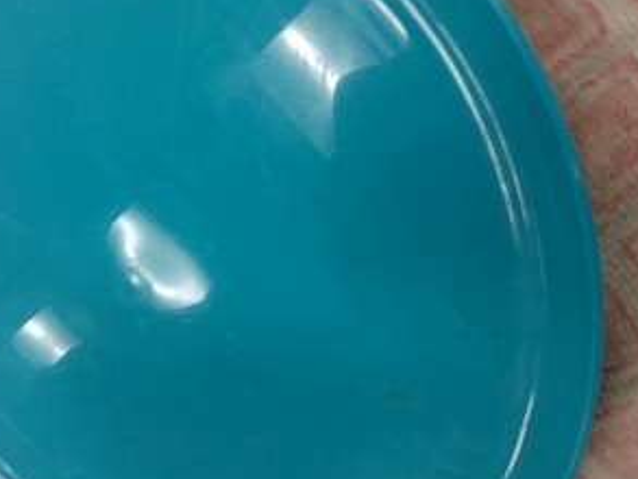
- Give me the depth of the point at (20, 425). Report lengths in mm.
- 162mm
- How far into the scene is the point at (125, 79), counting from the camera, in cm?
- 12cm
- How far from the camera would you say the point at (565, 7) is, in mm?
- 99mm
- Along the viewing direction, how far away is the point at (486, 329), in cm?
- 11cm
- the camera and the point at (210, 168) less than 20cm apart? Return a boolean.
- true
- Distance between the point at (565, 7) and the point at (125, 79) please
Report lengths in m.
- 0.08m
